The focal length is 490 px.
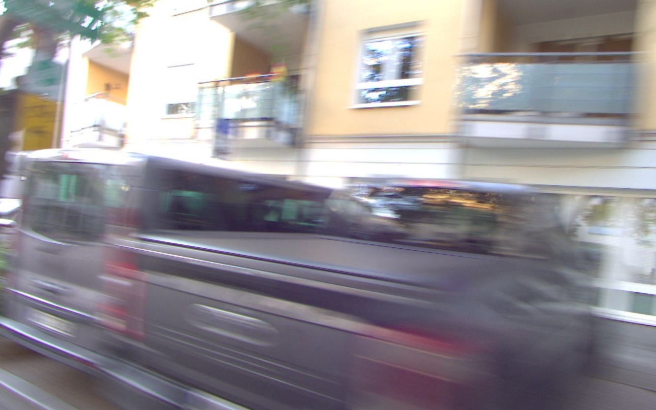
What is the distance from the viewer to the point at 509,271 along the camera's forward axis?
8.83 feet

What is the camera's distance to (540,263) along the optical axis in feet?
10.3

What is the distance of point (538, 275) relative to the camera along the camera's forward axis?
298 cm

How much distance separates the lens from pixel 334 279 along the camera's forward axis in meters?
1.78

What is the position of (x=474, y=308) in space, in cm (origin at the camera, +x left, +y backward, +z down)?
(-62, -198, 42)

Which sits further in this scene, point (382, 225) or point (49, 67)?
point (49, 67)

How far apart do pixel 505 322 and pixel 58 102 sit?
5442mm

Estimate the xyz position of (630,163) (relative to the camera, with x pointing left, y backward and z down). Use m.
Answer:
(-4.73, -7.38, -0.62)

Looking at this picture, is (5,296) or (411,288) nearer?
(411,288)

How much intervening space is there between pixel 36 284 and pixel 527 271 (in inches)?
154

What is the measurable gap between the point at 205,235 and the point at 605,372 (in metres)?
5.05

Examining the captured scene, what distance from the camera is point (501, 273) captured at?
2.59 meters

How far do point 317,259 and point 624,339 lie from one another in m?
6.94

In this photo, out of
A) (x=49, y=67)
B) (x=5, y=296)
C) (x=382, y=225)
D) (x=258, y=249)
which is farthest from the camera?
(x=49, y=67)

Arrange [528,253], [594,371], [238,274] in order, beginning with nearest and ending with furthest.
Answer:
[238,274], [528,253], [594,371]

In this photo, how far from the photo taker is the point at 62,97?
5773 millimetres

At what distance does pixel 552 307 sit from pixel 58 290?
143 inches

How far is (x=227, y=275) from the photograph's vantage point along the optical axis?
208 cm

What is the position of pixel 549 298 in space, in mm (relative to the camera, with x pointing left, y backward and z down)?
(-1346, -2839, 547)

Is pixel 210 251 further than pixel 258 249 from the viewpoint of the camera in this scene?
No

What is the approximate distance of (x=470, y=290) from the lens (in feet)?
6.58

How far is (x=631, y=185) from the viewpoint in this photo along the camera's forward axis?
7337 mm

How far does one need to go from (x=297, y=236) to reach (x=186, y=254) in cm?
143
